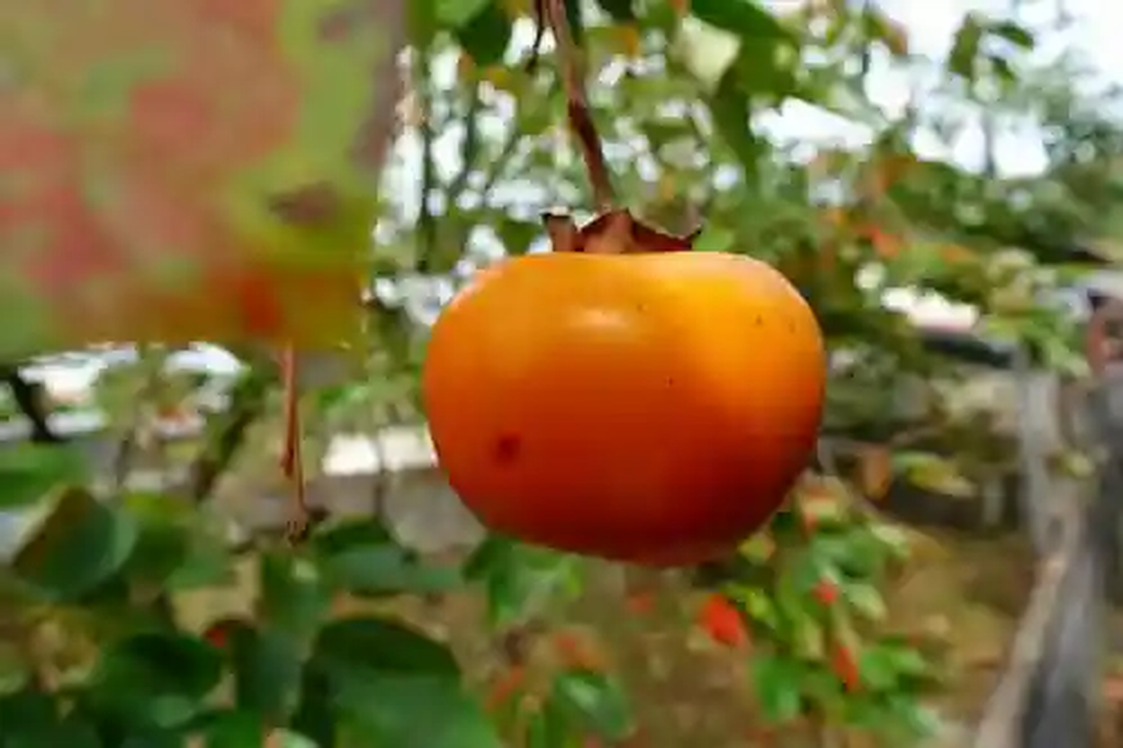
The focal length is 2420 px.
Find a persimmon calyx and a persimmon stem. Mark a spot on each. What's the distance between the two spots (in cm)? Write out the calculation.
Persimmon calyx: pixel (612, 234), depth: about 47.9 cm
Persimmon stem: pixel (293, 448), depth: about 49.0 cm
Gap across the image: about 7.7 cm
Depth gap = 49.0 - 47.9 = 1.1 cm
Total distance = sqrt(gap across the image^2 + depth gap^2) = sqrt(7.7^2 + 1.1^2) = 7.8 cm
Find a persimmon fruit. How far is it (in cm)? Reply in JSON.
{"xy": [625, 396], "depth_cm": 44.5}
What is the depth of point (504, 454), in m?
0.451
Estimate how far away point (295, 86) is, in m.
0.290
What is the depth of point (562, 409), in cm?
44.5
